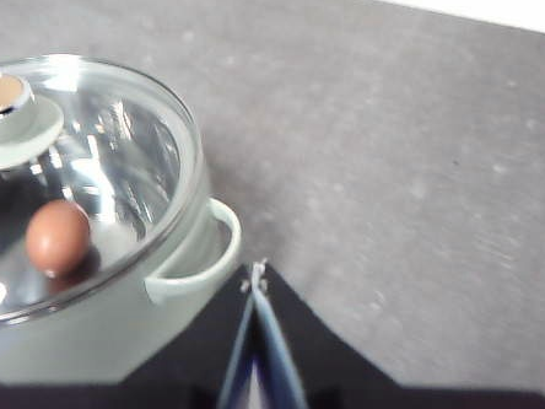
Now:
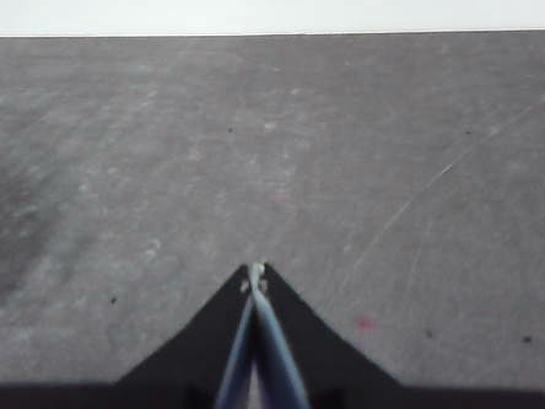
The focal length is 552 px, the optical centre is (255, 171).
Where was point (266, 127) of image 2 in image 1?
[496, 170]
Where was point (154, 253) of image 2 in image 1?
[379, 308]
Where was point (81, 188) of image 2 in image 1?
[310, 203]
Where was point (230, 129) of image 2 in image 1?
[456, 163]
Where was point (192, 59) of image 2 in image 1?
[419, 45]
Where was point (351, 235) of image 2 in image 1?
out of view
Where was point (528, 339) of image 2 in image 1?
out of view
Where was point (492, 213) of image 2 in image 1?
out of view
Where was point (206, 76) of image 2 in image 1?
[434, 76]
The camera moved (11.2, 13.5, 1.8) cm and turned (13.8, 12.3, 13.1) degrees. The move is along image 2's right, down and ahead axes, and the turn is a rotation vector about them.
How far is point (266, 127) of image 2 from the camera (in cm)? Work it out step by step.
In image 1: (496, 170)
Lens distortion: small
Corrected for the turn = (496, 170) rotated by (-13.8, -12.3, -13.1) degrees = (377, 261)
Shift in y = 261 - 127 = 134 px
Pixels from centre = 261 - 171 = 90 px
Depth = (focal length * move down - pixels from centre * move ahead) / shift = (552 * 13.5 - 90 * 1.8) / 134 = (7452 - 162) / 134 = 7290 / 134 = 54.4 cm
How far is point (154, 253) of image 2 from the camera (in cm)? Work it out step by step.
In image 1: (379, 308)
Lens distortion: small
Corrected for the turn = (379, 308) rotated by (-13.8, -12.3, -13.1) degrees = (309, 432)
Shift in y = 432 - 253 = 179 px
Pixels from centre = 432 - 171 = 261 px
Depth = (focal length * move down - pixels from centre * move ahead) / shift = (552 * 13.5 - 261 * 1.8) / 179 = (7452 - 469.8) / 179 = 6982.2 / 179 = 39.0 cm
